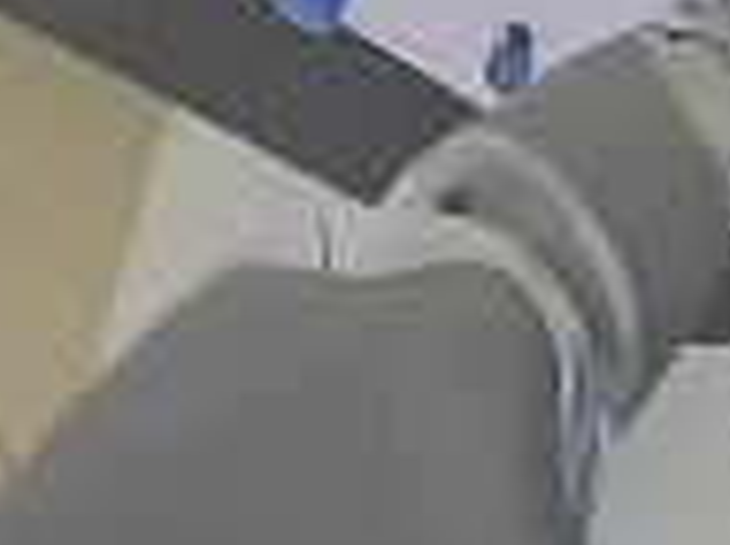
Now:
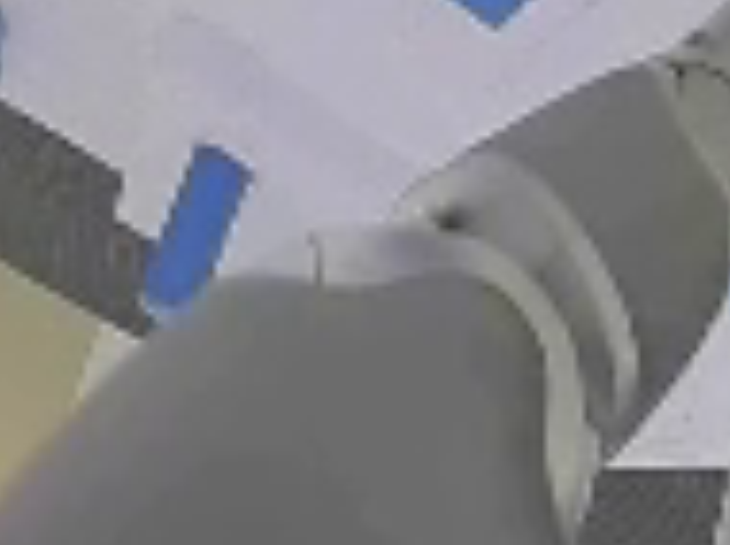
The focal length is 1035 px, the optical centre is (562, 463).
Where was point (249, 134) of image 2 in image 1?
out of view
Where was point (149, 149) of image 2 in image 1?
out of view
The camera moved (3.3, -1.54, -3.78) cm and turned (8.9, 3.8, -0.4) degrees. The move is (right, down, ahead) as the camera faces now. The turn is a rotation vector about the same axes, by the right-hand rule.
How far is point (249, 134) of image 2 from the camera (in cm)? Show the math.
Match in image 1: out of view, so can't triangulate
Depth by eye ≈ 22.9 cm
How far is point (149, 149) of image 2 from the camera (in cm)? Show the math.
Match in image 1: out of view, so can't triangulate
Depth by eye ≈ 26.8 cm
